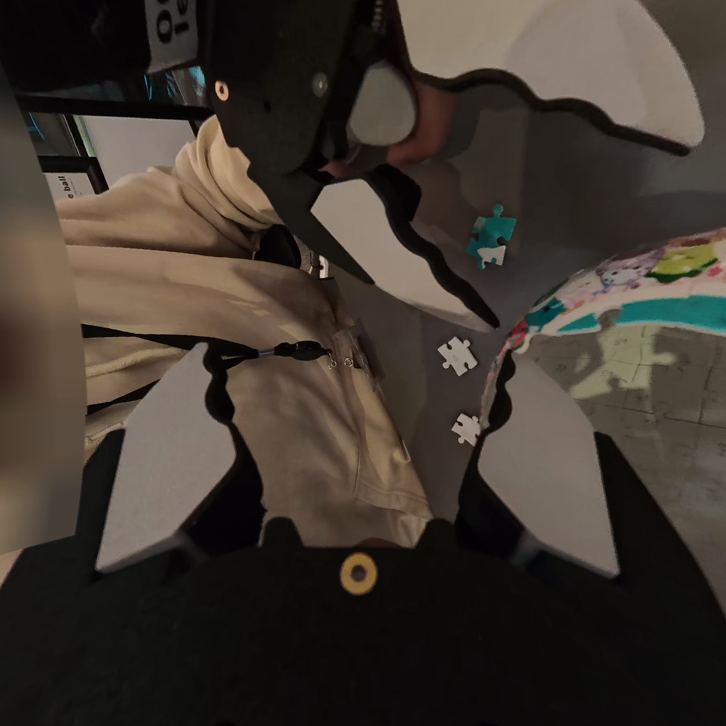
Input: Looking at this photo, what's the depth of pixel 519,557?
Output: about 61 millimeters
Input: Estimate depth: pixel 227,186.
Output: about 325 millimeters
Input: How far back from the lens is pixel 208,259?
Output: about 348 millimeters
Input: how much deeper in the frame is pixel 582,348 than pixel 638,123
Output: about 104 millimeters
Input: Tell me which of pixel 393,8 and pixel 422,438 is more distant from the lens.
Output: pixel 422,438
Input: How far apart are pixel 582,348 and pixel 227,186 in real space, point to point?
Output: about 359 millimeters
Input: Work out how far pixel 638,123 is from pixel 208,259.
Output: about 370 millimeters
